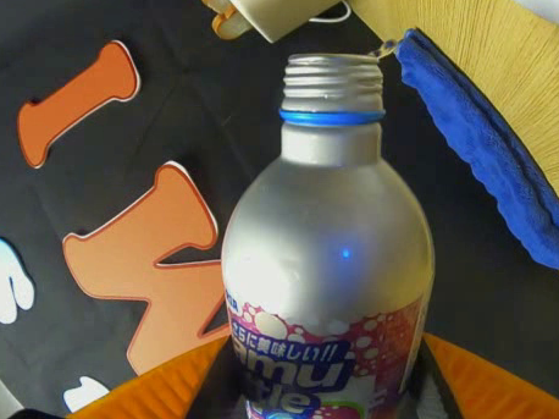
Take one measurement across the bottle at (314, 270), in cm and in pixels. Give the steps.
True span ~ 5.7 cm
Edge pixels: (222, 270), (433, 270)
Apparent span = 433 - 222 = 211 px
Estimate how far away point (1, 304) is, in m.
0.567
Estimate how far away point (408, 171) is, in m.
0.508
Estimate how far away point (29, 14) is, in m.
0.509
